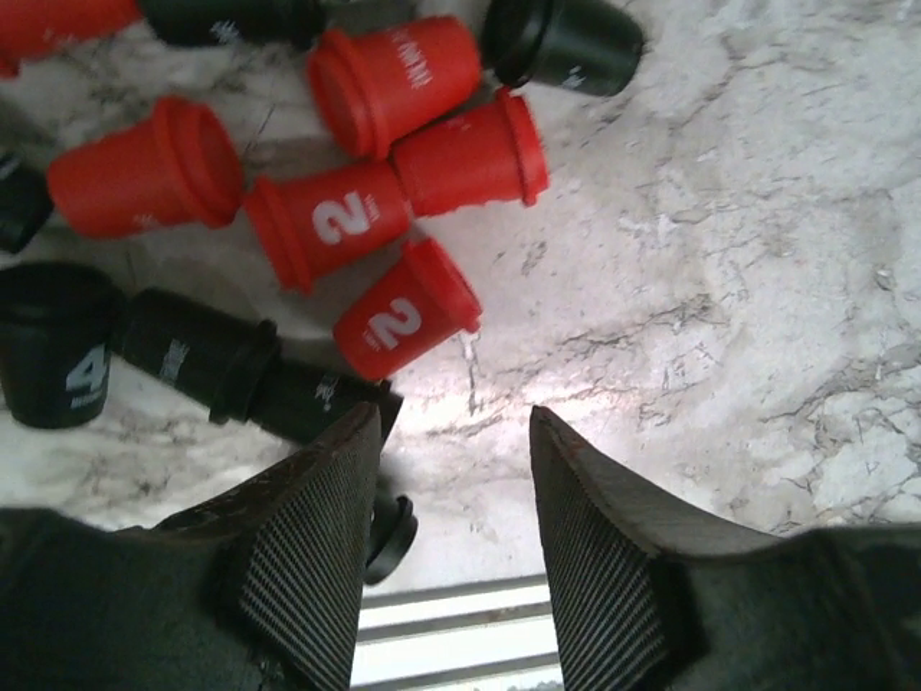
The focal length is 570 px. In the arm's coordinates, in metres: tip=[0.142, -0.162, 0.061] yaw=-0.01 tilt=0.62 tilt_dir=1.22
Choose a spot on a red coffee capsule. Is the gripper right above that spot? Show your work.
Red coffee capsule: pixel (423, 301)
Spot straight below the gripper: (414, 371)
Offset right in the image ≈ 0.003 m
Offset up in the image ≈ 0.025 m
Image right, in the arm's axes = (cos(yaw), sin(yaw)) = (cos(-0.01), sin(-0.01)) = (1.000, -0.010)
Image up, in the arm's axes = (-sin(yaw), cos(yaw)) = (0.010, 1.000)
Move = offset right × image right + offset up × image up = 0.003 × (1.000, -0.010) + 0.025 × (0.010, 1.000) = (0.003, 0.025) m
Goal = tip + move = (0.142, -0.162) + (0.003, 0.025) = (0.145, -0.137) m
Length of the move = √(0.003² + 0.025²) = 0.025 m
Lined up (within 0.02 m)? 0.025 ≥ 0.02, so no
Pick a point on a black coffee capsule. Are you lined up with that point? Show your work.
Black coffee capsule: pixel (59, 308)
Spot straight below the gripper: (414, 371)
Offset right in the image ≈ -0.096 m
Offset up in the image ≈ 0.028 m
Image right, in the arm's axes = (cos(yaw), sin(yaw)) = (cos(-0.01), sin(-0.01)) = (1.000, -0.010)
Image up, in the arm's axes = (-sin(yaw), cos(yaw)) = (0.010, 1.000)
Move = offset right × image right + offset up × image up = -0.096 × (1.000, -0.010) + 0.028 × (0.010, 1.000) = (-0.096, 0.029) m
Goal = tip + move = (0.142, -0.162) + (-0.096, 0.029) = (0.046, -0.133) m
Length of the move = √((-0.096)² + 0.029²) = 0.100 m
Lined up (within 0.02 m)? 0.100 ≥ 0.02, so no
